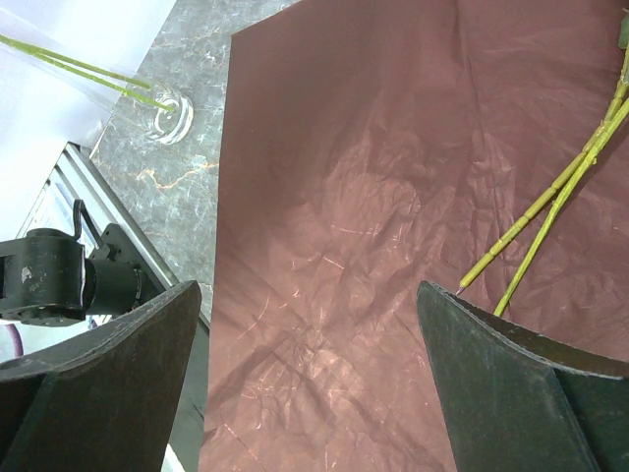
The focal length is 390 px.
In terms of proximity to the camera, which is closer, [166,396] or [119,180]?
[166,396]

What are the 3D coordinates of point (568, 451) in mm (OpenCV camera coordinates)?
(44, 37, 65)

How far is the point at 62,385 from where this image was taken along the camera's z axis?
0.068 meters

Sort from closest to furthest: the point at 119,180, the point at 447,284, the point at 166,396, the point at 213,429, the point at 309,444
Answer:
the point at 166,396 < the point at 447,284 < the point at 309,444 < the point at 213,429 < the point at 119,180

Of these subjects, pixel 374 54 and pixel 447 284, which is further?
pixel 374 54

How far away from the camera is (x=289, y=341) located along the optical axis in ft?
1.129

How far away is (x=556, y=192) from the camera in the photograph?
260 millimetres

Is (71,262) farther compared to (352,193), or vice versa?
(71,262)

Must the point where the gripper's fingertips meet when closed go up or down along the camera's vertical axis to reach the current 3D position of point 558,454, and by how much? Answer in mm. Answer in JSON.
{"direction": "down", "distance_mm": 18}

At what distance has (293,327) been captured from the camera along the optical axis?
13.59 inches

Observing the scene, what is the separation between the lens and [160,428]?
0.111 metres

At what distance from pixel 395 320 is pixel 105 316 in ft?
1.229

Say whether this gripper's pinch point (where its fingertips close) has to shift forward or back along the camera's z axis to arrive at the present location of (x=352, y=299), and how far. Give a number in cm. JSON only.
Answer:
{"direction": "forward", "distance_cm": 17.7}

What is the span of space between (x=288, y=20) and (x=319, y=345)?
1.122ft

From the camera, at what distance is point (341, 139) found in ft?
1.155

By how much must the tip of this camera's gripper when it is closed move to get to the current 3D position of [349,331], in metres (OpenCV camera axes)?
(0.033, 0.059, 0.173)

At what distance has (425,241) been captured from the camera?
0.992 feet

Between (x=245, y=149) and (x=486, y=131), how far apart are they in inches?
9.27

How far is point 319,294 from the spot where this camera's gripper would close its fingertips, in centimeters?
19.4

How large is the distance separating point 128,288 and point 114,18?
40.2 cm

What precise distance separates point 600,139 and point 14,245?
0.473 m

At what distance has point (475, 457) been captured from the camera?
0.099m

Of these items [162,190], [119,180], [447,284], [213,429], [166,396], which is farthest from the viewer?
[119,180]

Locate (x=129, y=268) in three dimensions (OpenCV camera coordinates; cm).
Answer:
(-21.4, 3.7, 44.6)

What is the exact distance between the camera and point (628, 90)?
0.240 m

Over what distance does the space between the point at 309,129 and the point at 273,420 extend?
0.879 ft

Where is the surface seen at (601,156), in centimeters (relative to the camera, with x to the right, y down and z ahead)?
(19.2, -5.3, 25.2)
